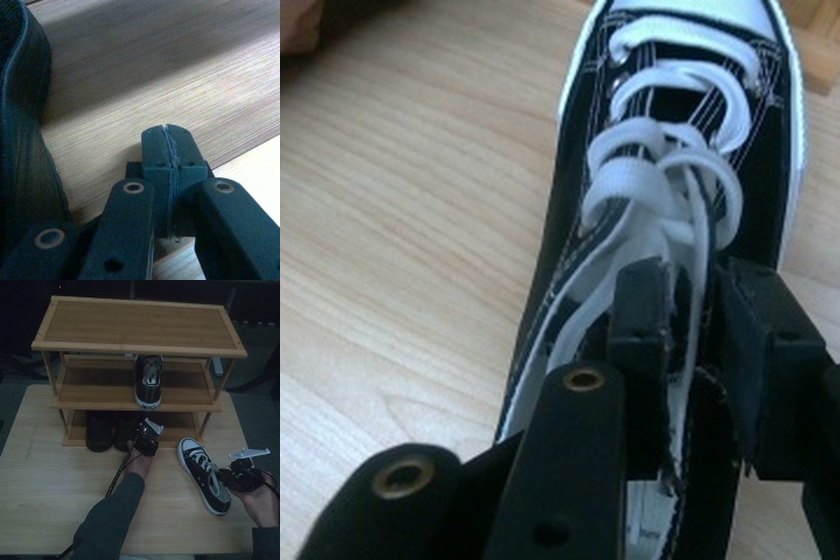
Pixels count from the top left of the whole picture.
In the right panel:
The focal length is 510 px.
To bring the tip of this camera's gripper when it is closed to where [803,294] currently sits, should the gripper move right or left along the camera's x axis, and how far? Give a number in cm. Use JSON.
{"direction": "right", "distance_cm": 6.4}

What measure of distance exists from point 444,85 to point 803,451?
218 mm

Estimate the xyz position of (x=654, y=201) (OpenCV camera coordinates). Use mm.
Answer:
(20, -16, 104)

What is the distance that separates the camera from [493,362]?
0.623ft

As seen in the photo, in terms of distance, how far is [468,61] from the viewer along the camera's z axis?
0.240 m

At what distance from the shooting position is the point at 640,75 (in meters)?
0.140

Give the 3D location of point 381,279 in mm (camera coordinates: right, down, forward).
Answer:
(-67, 0, 209)

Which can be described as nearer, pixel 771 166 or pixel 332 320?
pixel 771 166

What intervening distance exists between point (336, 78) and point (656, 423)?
0.771ft

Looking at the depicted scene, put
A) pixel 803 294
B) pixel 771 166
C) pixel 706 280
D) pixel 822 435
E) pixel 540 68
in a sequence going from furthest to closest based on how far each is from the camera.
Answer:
pixel 540 68 > pixel 803 294 > pixel 771 166 > pixel 706 280 > pixel 822 435

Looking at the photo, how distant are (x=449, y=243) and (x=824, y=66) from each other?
0.172 metres

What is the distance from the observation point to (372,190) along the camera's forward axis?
22.4 cm

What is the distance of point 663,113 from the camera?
0.135m

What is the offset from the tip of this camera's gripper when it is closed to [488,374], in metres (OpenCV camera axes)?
(-0.052, 0.028, 0.080)

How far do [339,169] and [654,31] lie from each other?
0.485ft

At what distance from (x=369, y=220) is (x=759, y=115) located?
0.515ft

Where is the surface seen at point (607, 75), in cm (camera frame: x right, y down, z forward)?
(1.5, -6.1, 15.1)

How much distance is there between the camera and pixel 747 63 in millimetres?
140

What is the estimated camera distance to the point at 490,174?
8.57 inches

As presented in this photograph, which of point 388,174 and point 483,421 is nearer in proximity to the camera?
point 483,421

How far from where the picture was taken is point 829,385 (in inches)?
2.59

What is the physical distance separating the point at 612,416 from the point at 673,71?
0.109 m

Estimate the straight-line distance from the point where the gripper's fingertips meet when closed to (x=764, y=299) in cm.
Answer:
2.8

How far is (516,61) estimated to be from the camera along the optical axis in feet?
0.772

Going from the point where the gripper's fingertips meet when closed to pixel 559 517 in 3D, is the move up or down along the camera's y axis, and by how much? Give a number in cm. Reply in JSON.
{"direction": "down", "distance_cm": 1.7}

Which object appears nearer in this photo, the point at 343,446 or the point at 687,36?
the point at 687,36

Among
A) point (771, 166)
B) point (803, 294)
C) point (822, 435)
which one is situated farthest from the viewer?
point (803, 294)
